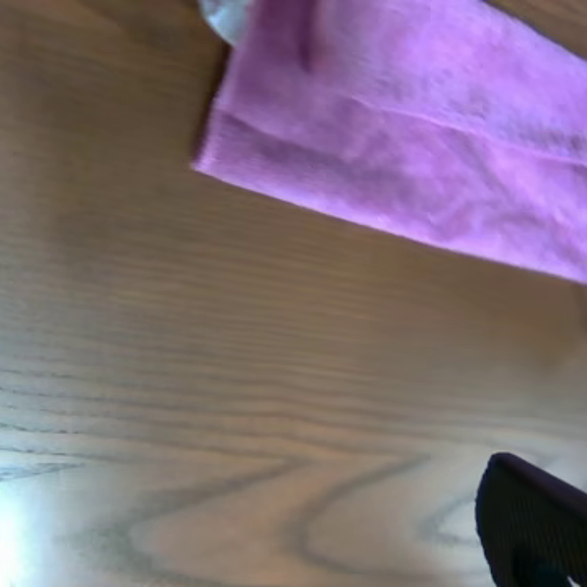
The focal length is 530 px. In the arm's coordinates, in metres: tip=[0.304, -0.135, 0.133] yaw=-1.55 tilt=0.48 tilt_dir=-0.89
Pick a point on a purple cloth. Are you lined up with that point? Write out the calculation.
Purple cloth: pixel (411, 119)
Going straight down, the gripper lands at: (95, 320)
Gap right in the image ≈ 0.148 m
Gap up in the image ≈ 0.090 m
Image right, in the arm's axes = (cos(yaw), sin(yaw)) = (cos(-1.55), sin(-1.55)) = (0.021, -1.000)
Image up, in the arm's axes = (-sin(yaw), cos(yaw)) = (1.000, 0.021)
Move = gap right · image right + gap up · image up = 0.148 · (0.021, -1.000) + 0.090 · (1.000, 0.021) = (0.093, -0.146) m
New position = tip + move = (0.304, -0.135) + (0.093, -0.146) = (0.397, -0.281) m
Length of the move = √(0.093² + (-0.146)²) = 0.173 m
Lined up (within 0.02 m)? 0.173 ≥ 0.02, so no
